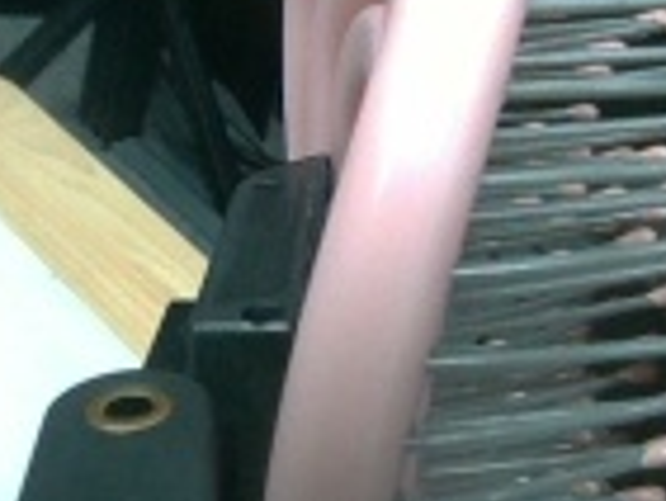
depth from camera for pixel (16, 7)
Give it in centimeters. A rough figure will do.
about 150 centimeters

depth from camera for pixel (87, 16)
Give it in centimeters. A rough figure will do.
about 150 centimeters

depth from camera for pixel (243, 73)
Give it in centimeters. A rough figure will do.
about 159 centimeters

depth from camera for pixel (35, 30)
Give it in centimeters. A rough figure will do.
about 146 centimeters

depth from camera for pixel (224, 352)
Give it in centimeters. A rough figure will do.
about 8 centimeters

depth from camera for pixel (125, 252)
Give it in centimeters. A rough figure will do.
about 56 centimeters

